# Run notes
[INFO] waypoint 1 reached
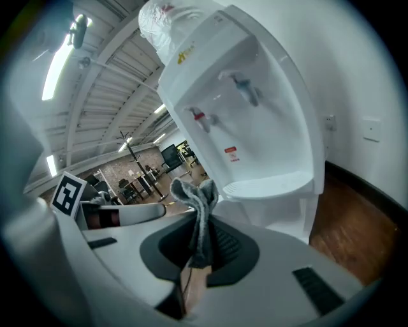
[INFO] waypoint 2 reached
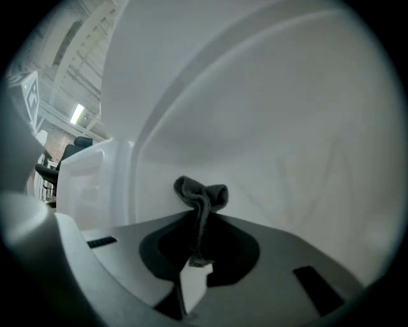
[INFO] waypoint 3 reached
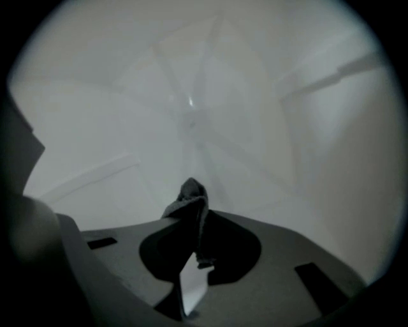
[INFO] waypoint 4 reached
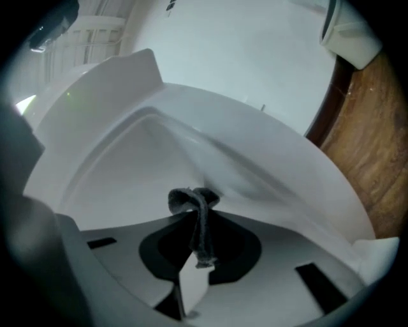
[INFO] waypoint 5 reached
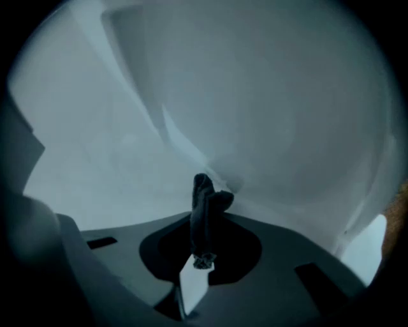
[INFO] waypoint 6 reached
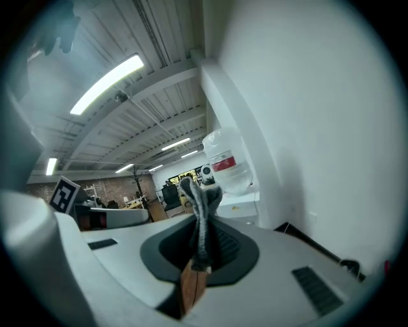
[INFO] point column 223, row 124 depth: 127.7 centimetres.
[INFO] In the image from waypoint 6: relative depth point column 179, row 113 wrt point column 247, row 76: 201.0 centimetres.
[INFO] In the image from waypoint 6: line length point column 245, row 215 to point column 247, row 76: 118.7 centimetres.
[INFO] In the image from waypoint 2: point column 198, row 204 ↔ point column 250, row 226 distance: 5.3 centimetres.
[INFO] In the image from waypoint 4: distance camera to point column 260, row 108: 39.8 centimetres.
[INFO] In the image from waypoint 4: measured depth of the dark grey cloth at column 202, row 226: 9.0 centimetres.
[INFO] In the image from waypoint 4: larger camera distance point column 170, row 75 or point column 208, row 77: Point column 170, row 75.
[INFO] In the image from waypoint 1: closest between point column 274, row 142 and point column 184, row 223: Point column 184, row 223.
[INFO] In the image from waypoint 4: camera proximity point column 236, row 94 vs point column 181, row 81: Point column 236, row 94.
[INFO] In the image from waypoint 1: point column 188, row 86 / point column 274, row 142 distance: 22.2 centimetres.
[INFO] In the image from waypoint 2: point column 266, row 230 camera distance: 5.3 centimetres.
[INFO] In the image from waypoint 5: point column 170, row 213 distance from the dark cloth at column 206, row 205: 8.6 centimetres.
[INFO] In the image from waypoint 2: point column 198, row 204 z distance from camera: 9.5 centimetres.
